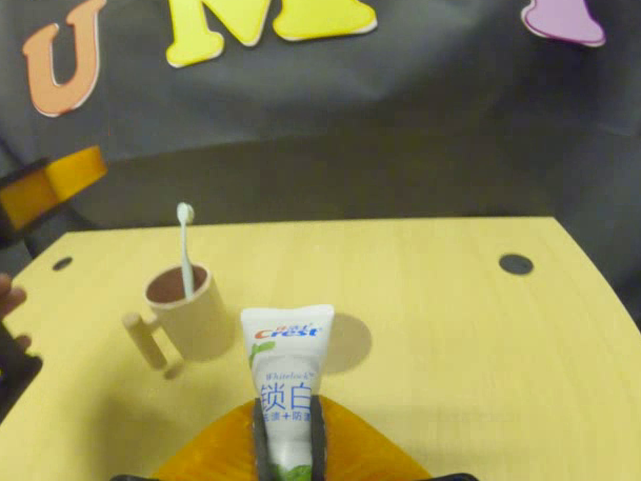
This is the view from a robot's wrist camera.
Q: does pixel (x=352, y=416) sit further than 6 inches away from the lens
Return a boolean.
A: false
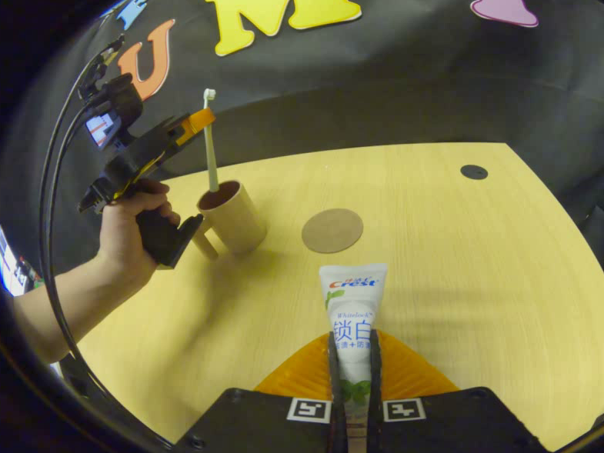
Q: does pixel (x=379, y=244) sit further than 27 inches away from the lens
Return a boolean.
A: false
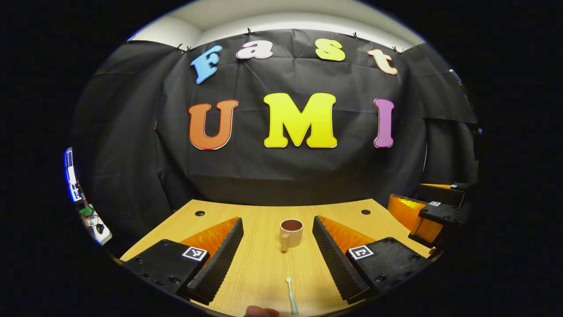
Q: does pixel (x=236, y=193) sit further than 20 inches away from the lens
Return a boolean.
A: true
